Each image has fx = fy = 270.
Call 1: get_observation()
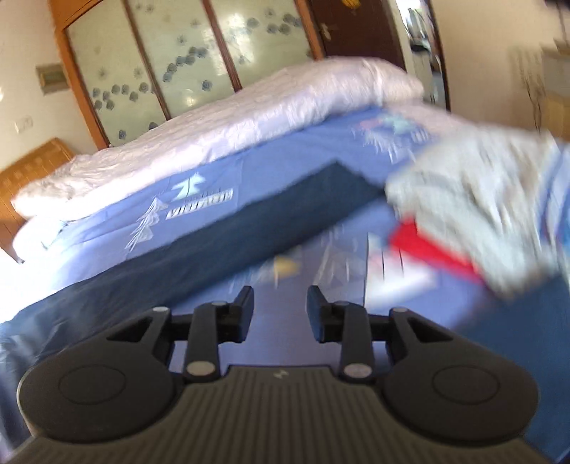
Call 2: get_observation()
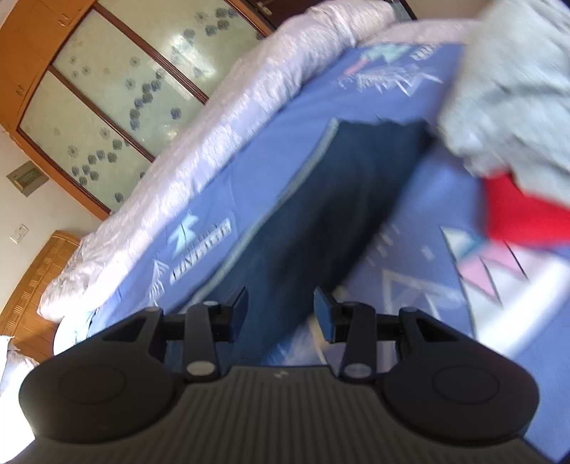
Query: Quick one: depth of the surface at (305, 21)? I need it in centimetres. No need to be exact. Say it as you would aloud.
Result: Fifty centimetres.
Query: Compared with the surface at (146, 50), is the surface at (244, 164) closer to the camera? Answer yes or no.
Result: Yes.
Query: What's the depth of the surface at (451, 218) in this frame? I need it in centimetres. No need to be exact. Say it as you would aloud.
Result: Seventeen centimetres.
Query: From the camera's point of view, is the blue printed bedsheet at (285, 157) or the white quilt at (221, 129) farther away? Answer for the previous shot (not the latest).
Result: The white quilt.
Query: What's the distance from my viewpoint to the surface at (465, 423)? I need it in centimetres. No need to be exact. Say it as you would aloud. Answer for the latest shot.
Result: Three centimetres.
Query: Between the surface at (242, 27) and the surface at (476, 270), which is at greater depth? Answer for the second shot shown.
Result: The surface at (242, 27).
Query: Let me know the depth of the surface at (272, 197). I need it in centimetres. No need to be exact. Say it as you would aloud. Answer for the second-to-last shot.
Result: Forty-four centimetres.
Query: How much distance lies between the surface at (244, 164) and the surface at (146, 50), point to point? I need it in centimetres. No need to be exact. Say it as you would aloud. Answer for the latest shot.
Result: One hundred sixty-four centimetres.
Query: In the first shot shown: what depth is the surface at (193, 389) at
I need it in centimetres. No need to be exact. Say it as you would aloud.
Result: Five centimetres.
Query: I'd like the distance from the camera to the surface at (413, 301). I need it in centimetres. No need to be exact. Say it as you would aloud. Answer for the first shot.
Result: Twenty-one centimetres.
